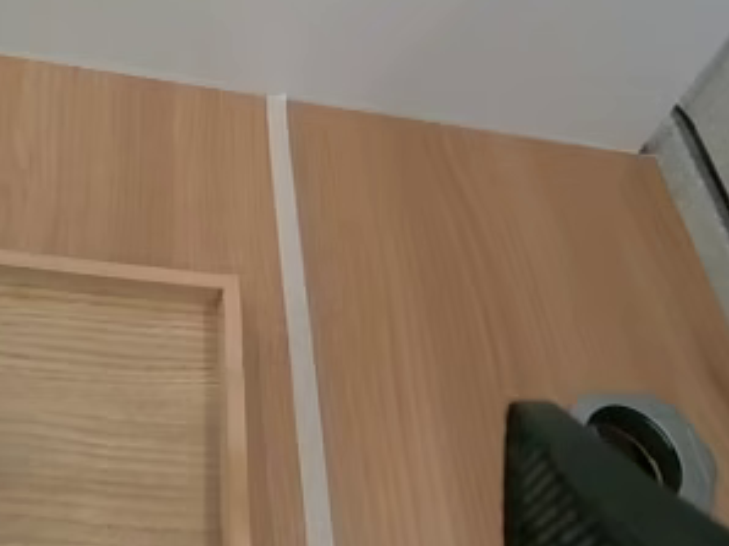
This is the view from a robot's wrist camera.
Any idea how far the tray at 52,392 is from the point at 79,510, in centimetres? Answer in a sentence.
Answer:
The tray at 52,392 and the point at 79,510 sit about 5.2 centimetres from each other.
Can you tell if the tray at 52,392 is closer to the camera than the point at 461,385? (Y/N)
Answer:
Y
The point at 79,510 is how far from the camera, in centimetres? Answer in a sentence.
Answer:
The camera sees the point at 79,510 at a depth of 37.5 centimetres.
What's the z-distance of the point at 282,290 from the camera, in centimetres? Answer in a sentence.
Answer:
Relative to the camera, the point at 282,290 sits at a depth of 47.8 centimetres.
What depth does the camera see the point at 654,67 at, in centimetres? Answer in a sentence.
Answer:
Measured from the camera, the point at 654,67 is 58.4 centimetres away.
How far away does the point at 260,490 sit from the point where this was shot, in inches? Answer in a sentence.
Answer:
From the lens, the point at 260,490 is about 16.3 inches away.
